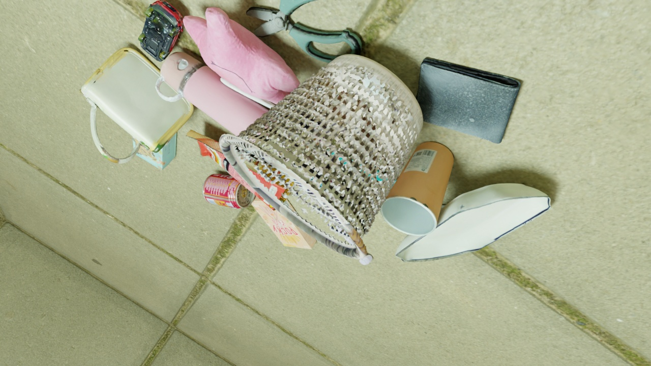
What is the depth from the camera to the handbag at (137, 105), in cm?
81.8
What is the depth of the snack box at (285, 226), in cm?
101.9
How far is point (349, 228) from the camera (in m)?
0.936
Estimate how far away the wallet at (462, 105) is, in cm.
58.8
